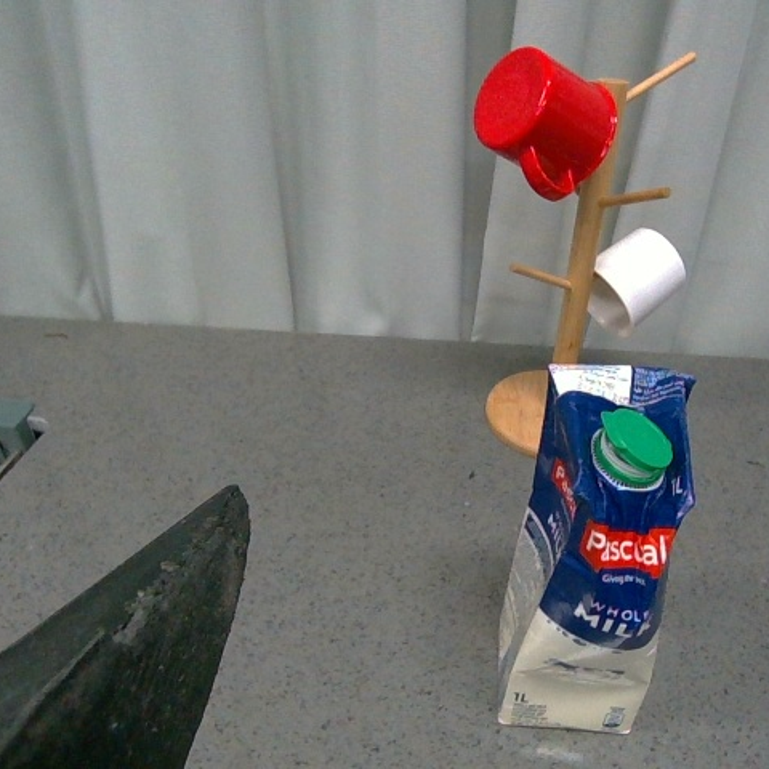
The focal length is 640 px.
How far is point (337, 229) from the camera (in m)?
0.653
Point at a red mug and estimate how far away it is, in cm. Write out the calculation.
Pixel: (545, 117)
Edge pixels: (492, 68), (598, 164)
Size in pixels = sqrt((598 - 492)**2 + (164 - 68)**2) = 143 px
Actual size ~ 9.3 cm
Distance = focal length * actual size / size in pixels = 640 * 9.3 / 143 = 41.6 cm
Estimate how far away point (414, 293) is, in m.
0.685
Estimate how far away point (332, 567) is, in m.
0.440
